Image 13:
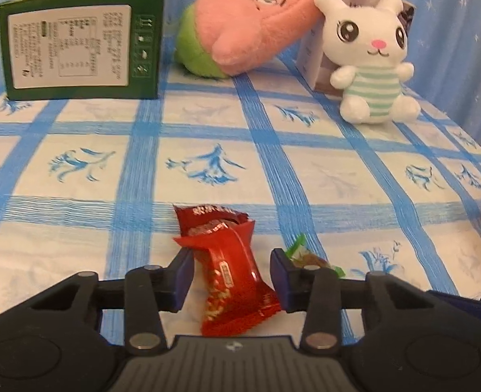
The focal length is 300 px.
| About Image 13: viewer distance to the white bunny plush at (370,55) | 0.322 m. |
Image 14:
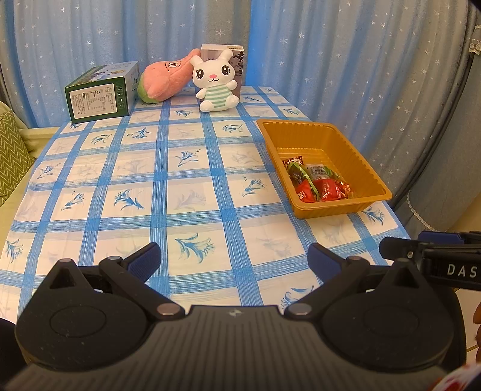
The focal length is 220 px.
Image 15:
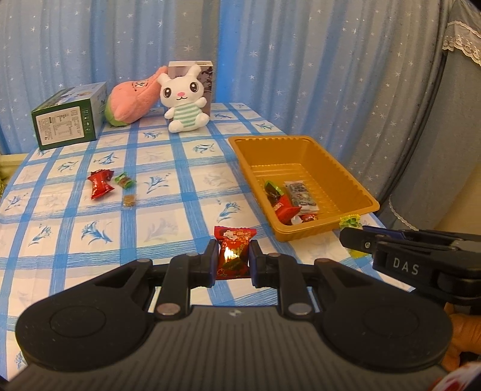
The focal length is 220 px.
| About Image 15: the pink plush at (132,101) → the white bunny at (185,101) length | 0.170 m. |
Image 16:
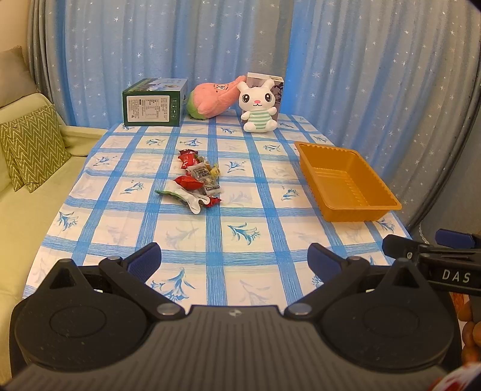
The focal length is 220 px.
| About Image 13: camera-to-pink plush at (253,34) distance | 0.344 m. |
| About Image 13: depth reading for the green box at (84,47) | 0.271 m. |
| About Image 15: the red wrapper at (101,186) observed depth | 0.377 m. |
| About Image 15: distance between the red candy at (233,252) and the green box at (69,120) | 0.624 m. |
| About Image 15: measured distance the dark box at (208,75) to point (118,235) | 0.523 m. |
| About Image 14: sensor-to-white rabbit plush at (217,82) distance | 0.596 m. |
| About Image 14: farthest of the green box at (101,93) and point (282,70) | Point (282,70). |
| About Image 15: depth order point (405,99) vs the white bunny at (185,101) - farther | Point (405,99). |
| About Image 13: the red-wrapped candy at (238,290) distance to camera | 0.151 m. |
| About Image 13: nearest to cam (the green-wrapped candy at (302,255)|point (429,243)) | The green-wrapped candy at (302,255). |
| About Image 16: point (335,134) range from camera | 1.035 m. |
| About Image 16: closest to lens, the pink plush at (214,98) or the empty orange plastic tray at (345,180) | The empty orange plastic tray. |
